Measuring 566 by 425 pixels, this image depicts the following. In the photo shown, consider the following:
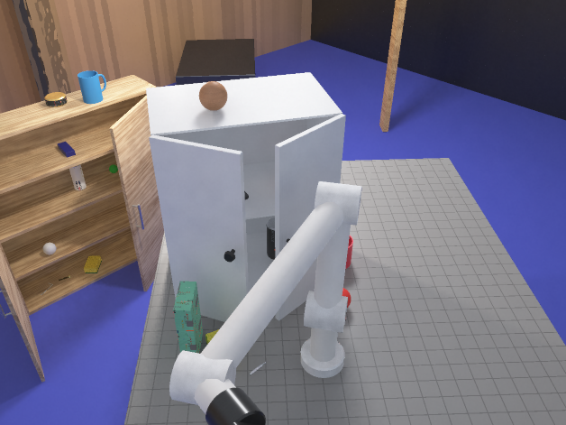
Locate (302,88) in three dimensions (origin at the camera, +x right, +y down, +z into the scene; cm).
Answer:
(4.9, -31.4, 133.1)

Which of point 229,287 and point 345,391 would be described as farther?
point 229,287

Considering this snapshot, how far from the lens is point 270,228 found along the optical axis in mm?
1518

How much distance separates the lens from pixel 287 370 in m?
1.262

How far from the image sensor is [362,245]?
165.4 centimetres

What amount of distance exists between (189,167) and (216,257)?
0.813 ft

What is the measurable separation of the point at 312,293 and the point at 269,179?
420 mm

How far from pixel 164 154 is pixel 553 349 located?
1.070 metres

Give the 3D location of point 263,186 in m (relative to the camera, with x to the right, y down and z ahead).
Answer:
(-0.054, -0.073, 1.441)

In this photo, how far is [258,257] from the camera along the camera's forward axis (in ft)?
5.232

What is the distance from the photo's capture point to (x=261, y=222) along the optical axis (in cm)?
167.3

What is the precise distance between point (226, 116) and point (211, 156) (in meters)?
0.155

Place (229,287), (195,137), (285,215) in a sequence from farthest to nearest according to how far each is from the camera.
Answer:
(195,137), (229,287), (285,215)

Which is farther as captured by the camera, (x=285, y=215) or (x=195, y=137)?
(x=195, y=137)

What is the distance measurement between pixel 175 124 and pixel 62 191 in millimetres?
1466

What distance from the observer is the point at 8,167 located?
2161mm

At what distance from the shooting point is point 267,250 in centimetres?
158.8

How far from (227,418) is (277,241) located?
1.771ft

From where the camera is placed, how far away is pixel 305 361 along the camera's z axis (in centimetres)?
124.4

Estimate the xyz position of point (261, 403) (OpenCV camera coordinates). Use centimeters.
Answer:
(-4.9, 44.0, 118.6)

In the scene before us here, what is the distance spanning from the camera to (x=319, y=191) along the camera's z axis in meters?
1.065

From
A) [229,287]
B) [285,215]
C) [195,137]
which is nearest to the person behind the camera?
[285,215]
